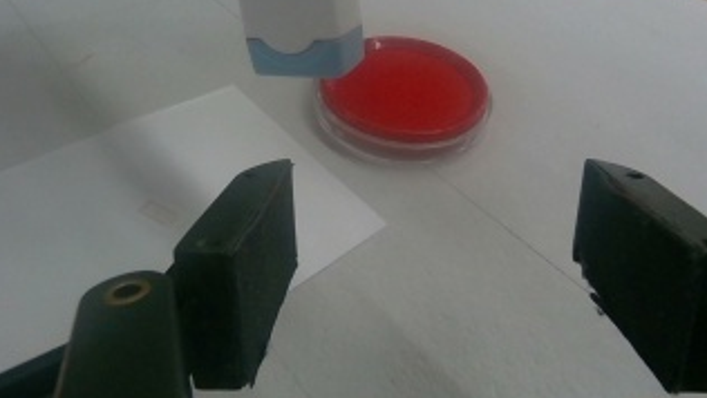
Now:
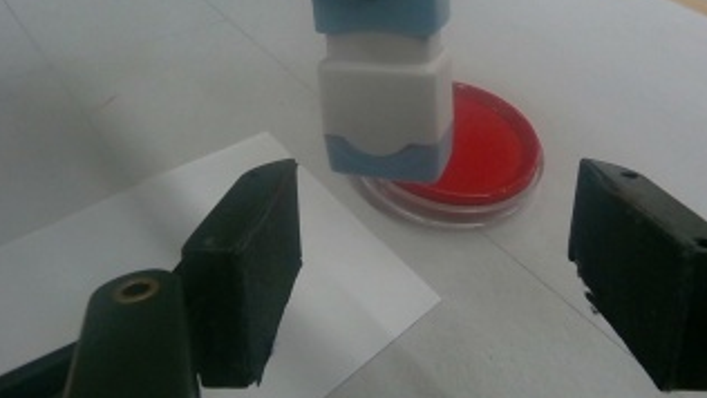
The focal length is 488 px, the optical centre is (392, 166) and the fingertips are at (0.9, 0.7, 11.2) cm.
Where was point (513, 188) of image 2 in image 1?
[460, 127]
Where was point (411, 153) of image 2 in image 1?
[317, 49]
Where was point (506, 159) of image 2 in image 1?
[455, 101]
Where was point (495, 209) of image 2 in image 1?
[442, 146]
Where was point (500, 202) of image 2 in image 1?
[447, 140]
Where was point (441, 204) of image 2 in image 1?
[391, 141]
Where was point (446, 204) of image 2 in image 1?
[395, 141]
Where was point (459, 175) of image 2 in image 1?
[407, 115]
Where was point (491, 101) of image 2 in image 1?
[445, 54]
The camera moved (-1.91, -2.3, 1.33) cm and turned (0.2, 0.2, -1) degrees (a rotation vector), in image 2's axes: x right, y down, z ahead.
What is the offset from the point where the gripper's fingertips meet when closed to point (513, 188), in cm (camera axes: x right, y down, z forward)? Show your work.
In image 1: (460, 127)
Lens distortion: small
With the camera's turn undone = (460, 127) rotated by (-0.2, -0.2, 1) degrees = (459, 130)
Parallax in y = 130 - 188 = -58 px
Pixels from centre = 130 - 166 = -36 px
Depth = (focal length * move down - pixels from centre * move ahead) / parallax = (488 * (-2.3) - (-36) * 1.33) / (-58) = (-1122.4 - (-47.88)) / (-58) = -1074.52 / (-58) = 18.5 cm
Right of the camera = (x - centre x) * depth / focal length = (513 - 392) * 18.5 / 488 = 4.6 cm
Down from the camera = (y - centre y) * depth / focal length = (188 - 166) * 18.5 / 488 = 0.8 cm
Offset = (right, down, depth) - fingertips = (4.6, 0.8, 18.5) - (0.9, 0.7, 11.2) = (3.7, 0.1, 7.3) cm
Between the fingers? no
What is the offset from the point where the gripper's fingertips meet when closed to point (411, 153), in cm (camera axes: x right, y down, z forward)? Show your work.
In image 1: (317, 49)
Lens distortion: small
With the camera's turn undone = (317, 49) rotated by (-0.2, -0.2, 1) degrees = (317, 49)
Parallax in y = 49 - 153 = -104 px
Pixels from centre = 49 - 166 = -117 px
Depth = (focal length * move down - pixels from centre * move ahead) / parallax = (488 * (-2.3) - (-117) * 1.33) / (-104) = (-1122.4 - (-155.61)) / (-104) = -966.79 / (-104) = 9.3 cm
Right of the camera = (x - centre x) * depth / focal length = (411 - 392) * 9.3 / 488 = 0.4 cm
Down from the camera = (y - centre y) * depth / focal length = (153 - 166) * 9.3 / 488 = -0.2 cm
Offset = (right, down, depth) - fingertips = (0.4, -0.2, 9.3) - (0.9, 0.7, 11.2) = (-0.5, -0.9, -1.9) cm
Between the fingers? maybe
